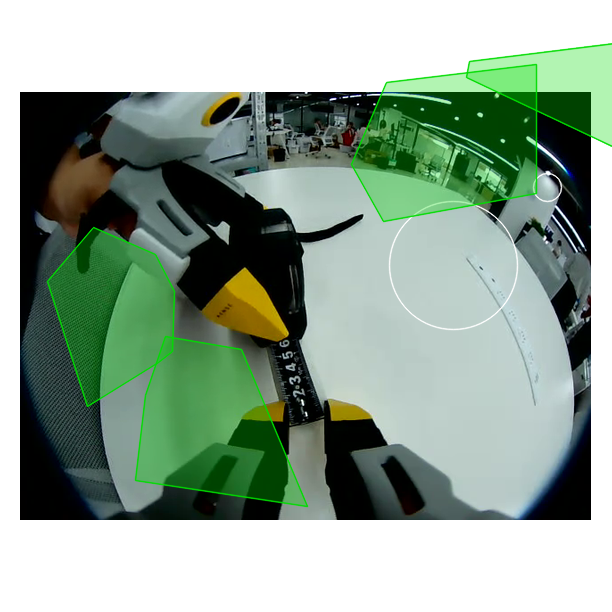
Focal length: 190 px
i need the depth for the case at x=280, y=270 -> around 0.107 m
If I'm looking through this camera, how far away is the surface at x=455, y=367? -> around 0.139 m
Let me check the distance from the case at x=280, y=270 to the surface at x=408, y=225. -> around 0.277 m
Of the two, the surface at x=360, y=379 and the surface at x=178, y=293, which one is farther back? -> the surface at x=178, y=293
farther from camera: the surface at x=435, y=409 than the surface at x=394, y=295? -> nope
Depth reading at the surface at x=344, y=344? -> around 0.151 m
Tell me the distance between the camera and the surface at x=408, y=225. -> around 0.268 m
